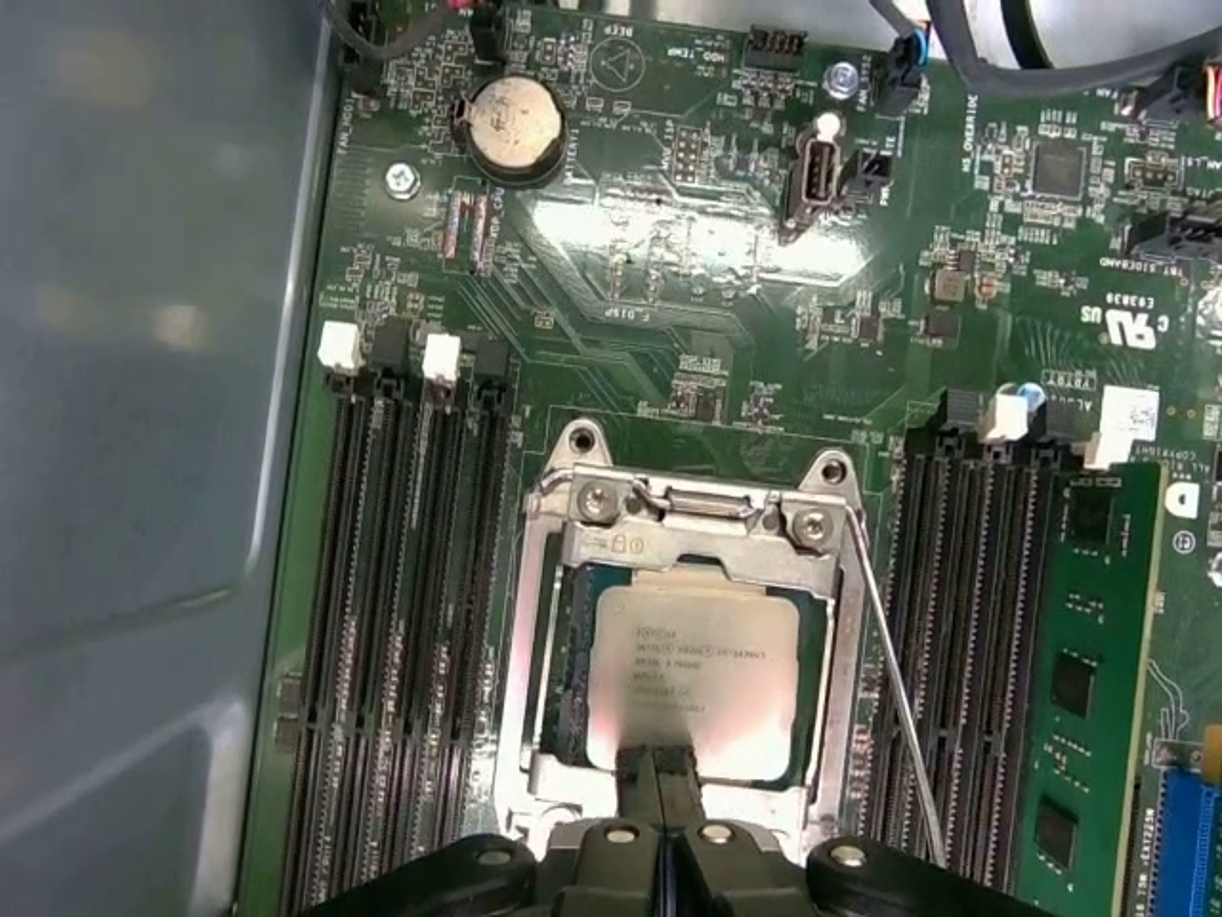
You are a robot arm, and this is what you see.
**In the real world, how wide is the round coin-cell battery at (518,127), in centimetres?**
2.2 cm

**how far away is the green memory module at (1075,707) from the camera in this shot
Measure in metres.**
0.148 m

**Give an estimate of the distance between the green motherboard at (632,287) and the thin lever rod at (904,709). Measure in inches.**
4.3 in

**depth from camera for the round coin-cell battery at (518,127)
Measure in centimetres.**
16.1 cm

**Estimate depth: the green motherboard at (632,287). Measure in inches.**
6.6 in

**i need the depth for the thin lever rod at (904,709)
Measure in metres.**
0.164 m

